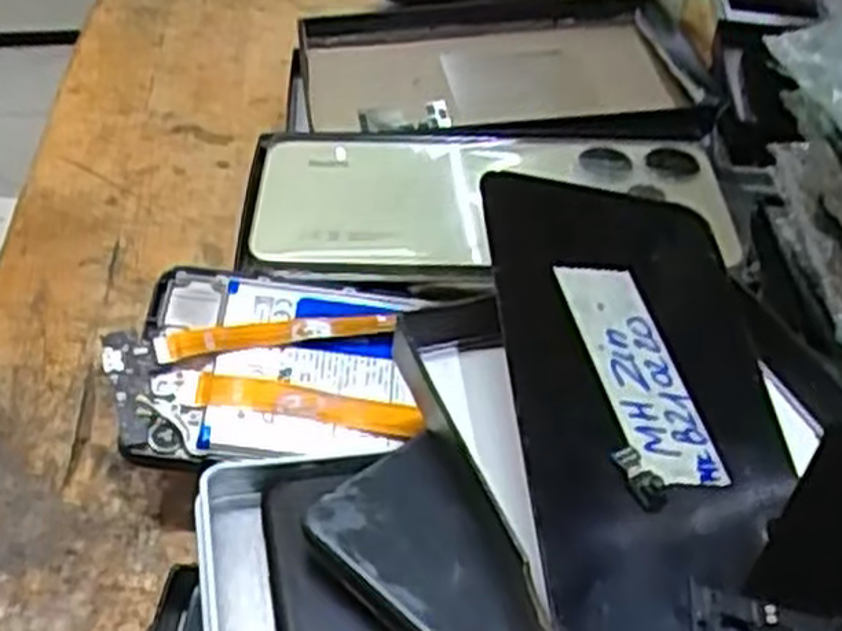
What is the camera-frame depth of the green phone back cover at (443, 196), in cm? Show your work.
Opposite edges: (256, 202), (728, 205)
True span across the line of sight: about 16.6 cm
Span in the image = sqrt((728 - 256)^2 + (205 - 202)^2) = 472 px
Focal length: about 1020 px
Distance = focal length * true span / span in the image = 1020 * 16.6 / 472 = 35.9 cm
